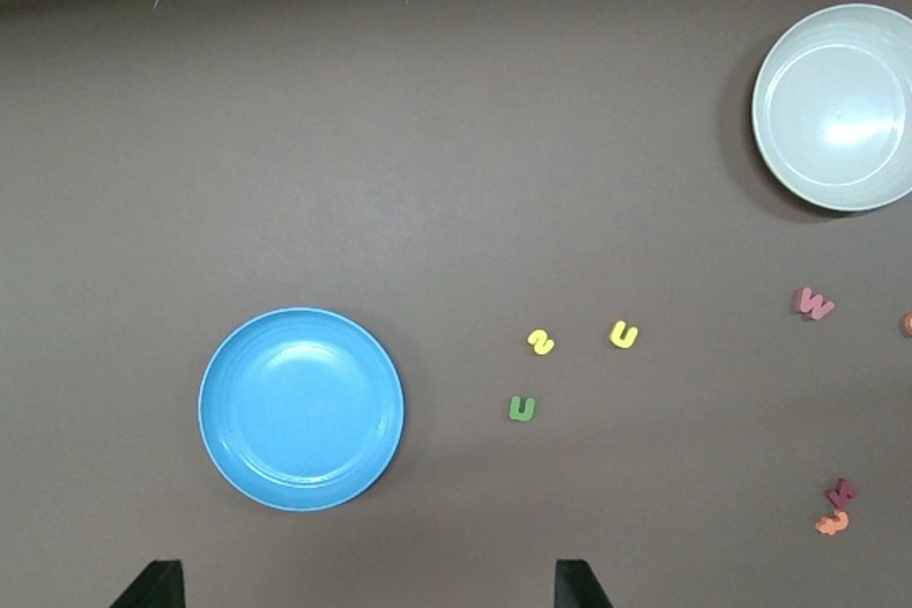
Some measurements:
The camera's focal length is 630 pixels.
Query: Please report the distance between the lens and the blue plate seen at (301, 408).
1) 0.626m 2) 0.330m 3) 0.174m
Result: 1
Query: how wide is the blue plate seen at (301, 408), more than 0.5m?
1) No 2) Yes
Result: 1
